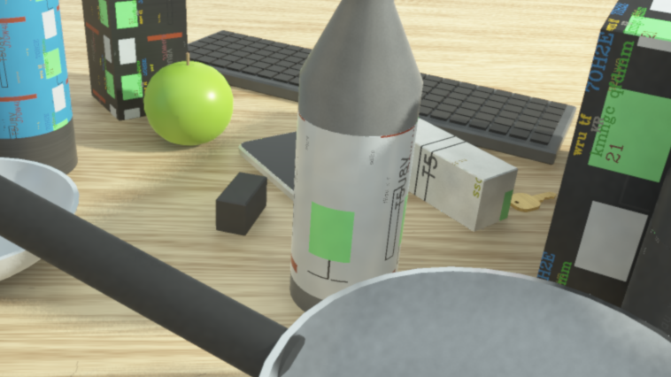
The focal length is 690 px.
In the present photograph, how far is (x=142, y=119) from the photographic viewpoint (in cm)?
63.7

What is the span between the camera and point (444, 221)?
1.688 ft

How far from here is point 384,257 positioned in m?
0.391

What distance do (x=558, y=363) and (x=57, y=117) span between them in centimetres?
39.1

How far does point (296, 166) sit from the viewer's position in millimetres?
384

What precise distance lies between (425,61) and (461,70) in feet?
0.157

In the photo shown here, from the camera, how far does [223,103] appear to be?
1.877 ft

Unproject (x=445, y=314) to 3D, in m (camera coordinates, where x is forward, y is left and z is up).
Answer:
(0.304, -0.049, -0.056)

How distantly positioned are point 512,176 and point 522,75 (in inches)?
14.18

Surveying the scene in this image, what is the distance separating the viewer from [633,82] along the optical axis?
334mm

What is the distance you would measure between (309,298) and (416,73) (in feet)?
0.475

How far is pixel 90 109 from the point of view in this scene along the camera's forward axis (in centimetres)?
65.0

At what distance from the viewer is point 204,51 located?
2.522ft

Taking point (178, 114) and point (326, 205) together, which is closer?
point (326, 205)

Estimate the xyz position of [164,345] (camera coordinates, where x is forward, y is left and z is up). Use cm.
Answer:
(37.8, 9.4, -8.6)
